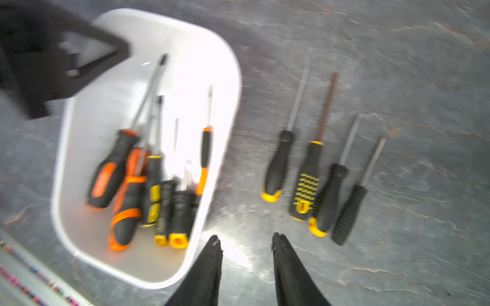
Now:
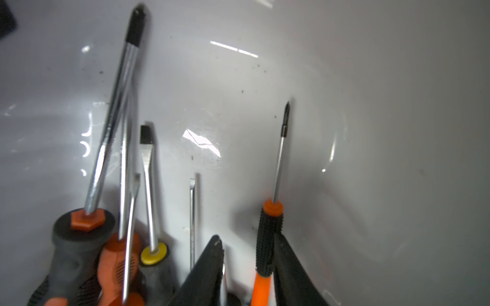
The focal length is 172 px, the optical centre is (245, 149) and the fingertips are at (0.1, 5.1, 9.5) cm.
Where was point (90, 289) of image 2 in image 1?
[123, 165]
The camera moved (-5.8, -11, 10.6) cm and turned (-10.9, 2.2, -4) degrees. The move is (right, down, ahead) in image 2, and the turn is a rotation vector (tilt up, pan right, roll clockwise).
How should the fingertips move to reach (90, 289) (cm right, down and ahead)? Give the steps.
Match in image 1: (123, 165)
Lens distortion: small
With the camera's turn undone = (123, 165) rotated by (10.9, -2.2, 4) degrees = (112, 123)
Shift in y = 123 - 289 = -166 px
Pixels from centre = 123 - 149 = -26 px
Depth = (focal length · move down - pixels from centre · move ahead) / shift = (172 · (-11) - (-26) · 10.6) / (-166) = (-1892 - (-275.6)) / (-166) = -1616.4 / (-166) = 9.7 cm
Right of the camera ≈ -8.7 cm
Down from the camera ≈ 7.4 cm
Offset = (right, down, depth) - fingertips = (-8.7, 7.4, 9.7) - (0.1, 5.1, 9.5) = (-8.8, 2.3, 0.2) cm
Between the fingers? no
